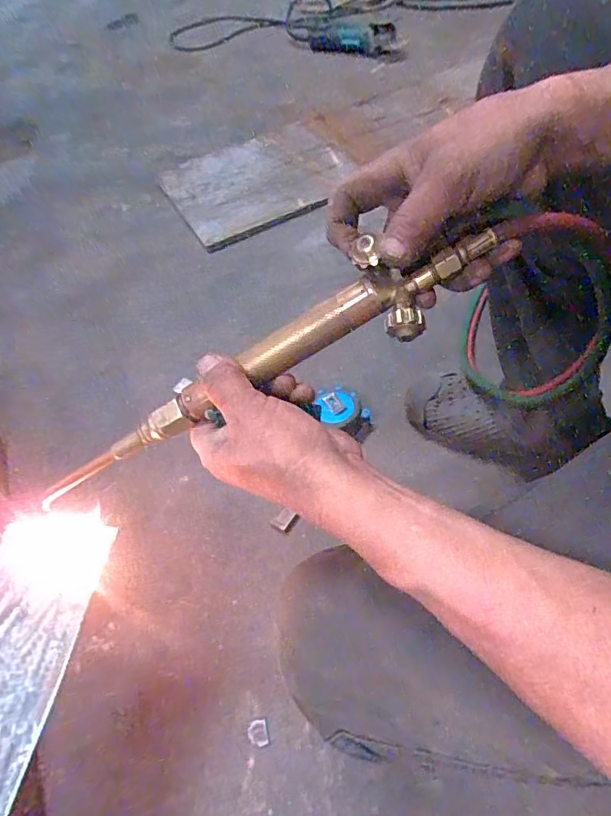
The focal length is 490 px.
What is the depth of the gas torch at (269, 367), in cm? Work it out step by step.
Edge pixels: (41, 497), (498, 237)
Actual size ≈ 35.9 cm
Apparent size = √((498 − 41)² + (497 − 237)²) = 526 px
Depth = focal length × actual size ÷ apparent size = 490 × 35.9 ÷ 526 = 33.4 cm
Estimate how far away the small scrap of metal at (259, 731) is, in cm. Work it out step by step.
Edge pixels: (258, 718), (258, 748)
Actual size ≈ 3.1 cm
Apparent size = 748 − 718 = 30 px
Depth = focal length × actual size ÷ apparent size = 490 × 3.1 ÷ 30 = 50.6 cm
